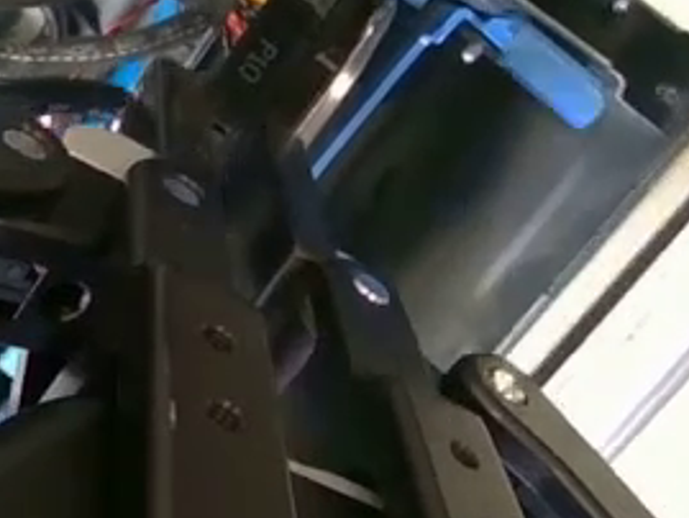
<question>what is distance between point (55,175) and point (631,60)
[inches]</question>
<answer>3.9 in.</answer>
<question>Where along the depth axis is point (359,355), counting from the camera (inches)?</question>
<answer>4.4 in.</answer>
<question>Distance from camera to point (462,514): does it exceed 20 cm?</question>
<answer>No.</answer>
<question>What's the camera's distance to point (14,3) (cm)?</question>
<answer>15.4 cm.</answer>
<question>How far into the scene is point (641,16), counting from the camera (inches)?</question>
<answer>6.4 in.</answer>
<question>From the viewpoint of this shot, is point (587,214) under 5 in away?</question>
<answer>No.</answer>
